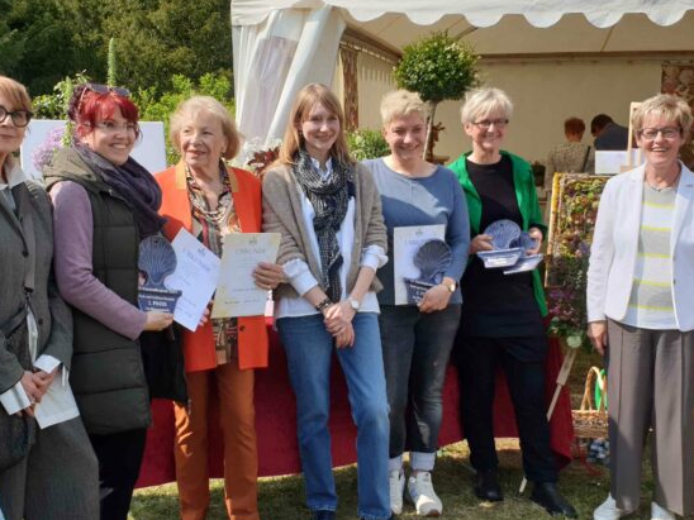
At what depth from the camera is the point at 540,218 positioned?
381cm

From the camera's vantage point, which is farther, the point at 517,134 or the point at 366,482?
the point at 517,134

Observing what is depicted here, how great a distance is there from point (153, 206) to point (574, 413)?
7.12 ft

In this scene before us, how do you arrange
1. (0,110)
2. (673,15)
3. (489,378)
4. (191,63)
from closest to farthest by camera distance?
(0,110), (489,378), (673,15), (191,63)

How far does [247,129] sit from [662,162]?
303 centimetres

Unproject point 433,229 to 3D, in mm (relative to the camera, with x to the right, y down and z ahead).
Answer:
(338, -118, 3520)

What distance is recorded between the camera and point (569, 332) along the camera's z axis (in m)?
3.88

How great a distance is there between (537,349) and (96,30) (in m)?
28.1

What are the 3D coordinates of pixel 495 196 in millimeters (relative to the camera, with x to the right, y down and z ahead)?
(619, -263, 3757)

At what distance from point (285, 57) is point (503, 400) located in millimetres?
2619

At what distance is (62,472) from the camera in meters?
2.60

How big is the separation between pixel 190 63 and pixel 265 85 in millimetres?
22856

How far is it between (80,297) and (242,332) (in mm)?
666

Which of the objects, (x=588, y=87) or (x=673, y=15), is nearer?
(x=673, y=15)

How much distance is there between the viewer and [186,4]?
28.1 meters

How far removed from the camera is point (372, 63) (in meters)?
7.86

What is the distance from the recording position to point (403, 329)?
3590mm

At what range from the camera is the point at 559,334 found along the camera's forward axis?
3901mm

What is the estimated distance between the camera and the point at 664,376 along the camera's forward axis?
3.45 meters

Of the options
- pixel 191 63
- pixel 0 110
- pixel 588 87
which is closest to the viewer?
pixel 0 110

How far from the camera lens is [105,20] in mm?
28891

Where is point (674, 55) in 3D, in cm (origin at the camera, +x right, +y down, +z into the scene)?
(377, -236, 1042)
